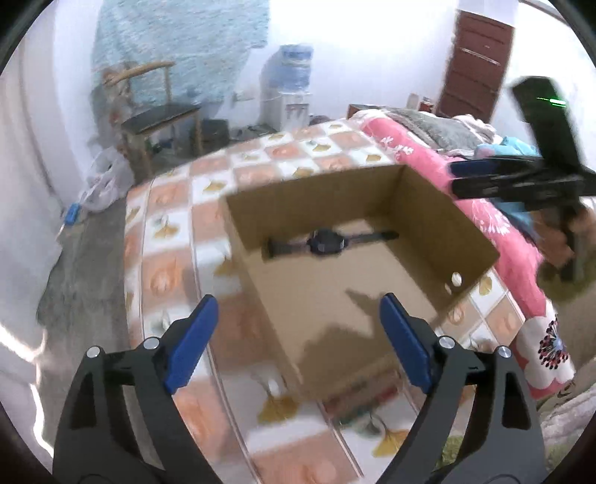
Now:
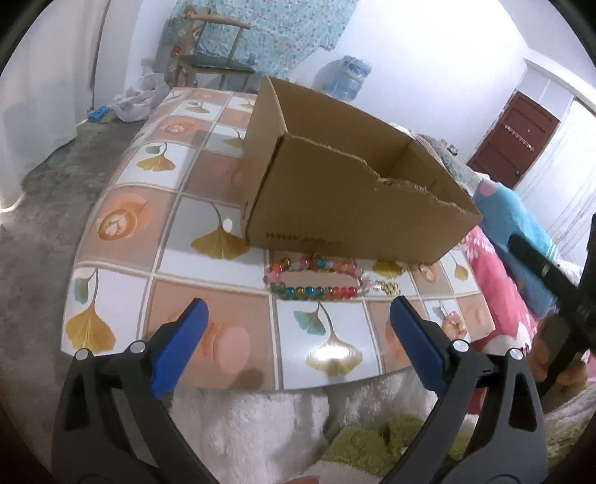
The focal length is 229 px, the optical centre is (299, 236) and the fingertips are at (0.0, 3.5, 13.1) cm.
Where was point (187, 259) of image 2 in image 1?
[262, 434]
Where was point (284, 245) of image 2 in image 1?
[326, 386]
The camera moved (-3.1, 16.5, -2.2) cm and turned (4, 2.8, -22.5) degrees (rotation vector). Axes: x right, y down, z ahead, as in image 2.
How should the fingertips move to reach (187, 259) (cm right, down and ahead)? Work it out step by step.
Match in image 1: (262, 434)
Lens distortion: too large to triangulate
Estimated depth: about 17.2 cm
Right of the camera: about -9.3 cm
Down from the camera: about 1.9 cm
Offset = (right, down, depth) - fingertips = (-9.3, 1.9, 17.2) - (0.0, 3.5, 13.1) = (-9.3, -1.6, 4.1) cm
Would closing now pinch that exact spot? no
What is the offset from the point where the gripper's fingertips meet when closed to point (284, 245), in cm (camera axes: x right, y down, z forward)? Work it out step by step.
Match in image 1: (326, 386)
Lens distortion: too large to triangulate
Estimated depth: about 21.4 cm
Right of the camera = (x - centre x) * depth / focal length = (284 - 299) * 21.4 / 229 = -1.4 cm
Down from the camera = (y - centre y) * depth / focal length = (245 - 236) * 21.4 / 229 = 0.8 cm
Offset = (right, down, depth) - fingertips = (-1.4, 0.8, 21.4) - (0.0, 3.5, 13.1) = (-1.4, -2.7, 8.3) cm
Would closing now pinch that exact spot? no
